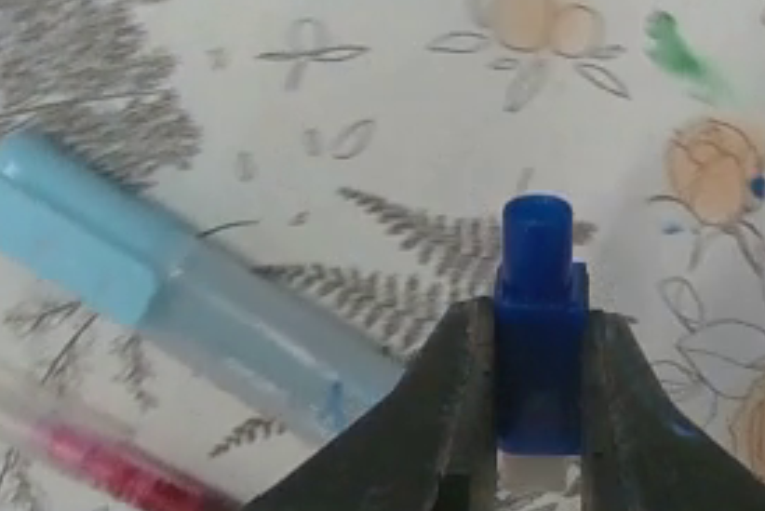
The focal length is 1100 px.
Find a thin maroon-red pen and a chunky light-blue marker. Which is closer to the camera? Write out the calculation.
Thin maroon-red pen: at (101, 456), depth ≈ 23.3 cm
Chunky light-blue marker: at (182, 289), depth ≈ 20.8 cm
Comparison: 20.8 < 23.3
Answer: chunky light-blue marker
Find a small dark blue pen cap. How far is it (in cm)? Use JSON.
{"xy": [540, 275], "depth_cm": 13.8}
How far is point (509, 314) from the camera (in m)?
0.14
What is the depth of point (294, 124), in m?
0.21
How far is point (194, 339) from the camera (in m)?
0.21
